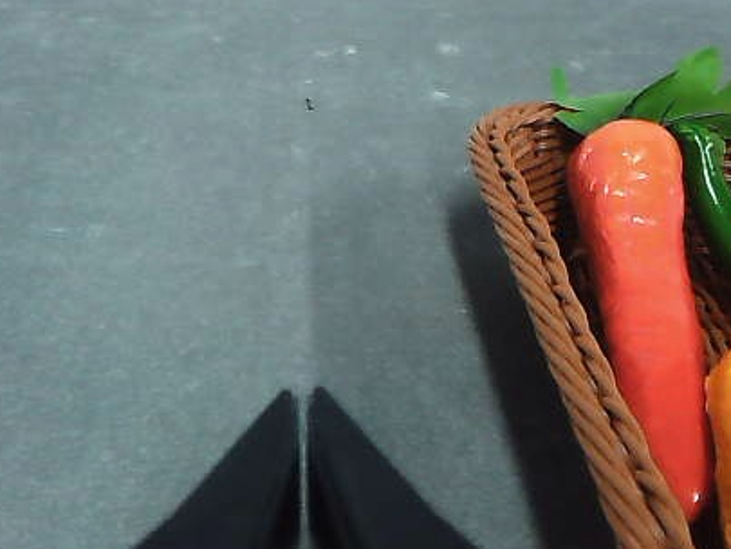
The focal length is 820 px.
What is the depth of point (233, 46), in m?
0.557
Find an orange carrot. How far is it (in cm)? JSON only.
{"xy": [625, 172], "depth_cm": 28.6}
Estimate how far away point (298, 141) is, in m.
0.444
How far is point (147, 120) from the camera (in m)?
0.464
